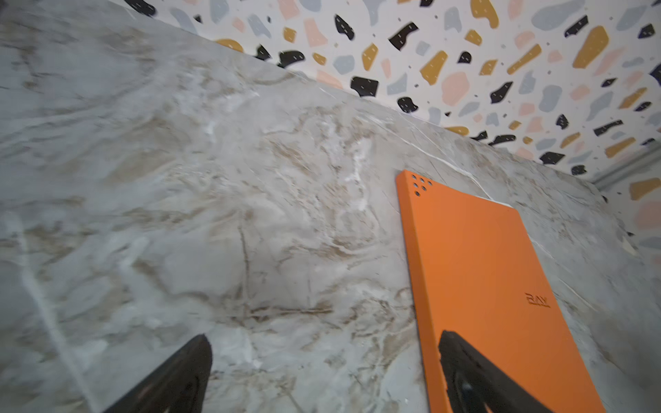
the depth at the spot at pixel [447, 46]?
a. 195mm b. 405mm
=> b. 405mm
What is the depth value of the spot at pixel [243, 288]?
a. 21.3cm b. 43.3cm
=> a. 21.3cm
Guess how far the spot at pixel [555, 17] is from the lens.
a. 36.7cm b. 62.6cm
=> a. 36.7cm
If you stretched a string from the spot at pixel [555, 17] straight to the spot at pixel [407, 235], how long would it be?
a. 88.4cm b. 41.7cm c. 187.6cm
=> b. 41.7cm
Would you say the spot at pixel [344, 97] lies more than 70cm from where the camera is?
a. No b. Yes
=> a. No
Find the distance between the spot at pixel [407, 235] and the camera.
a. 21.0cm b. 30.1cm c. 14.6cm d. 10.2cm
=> b. 30.1cm
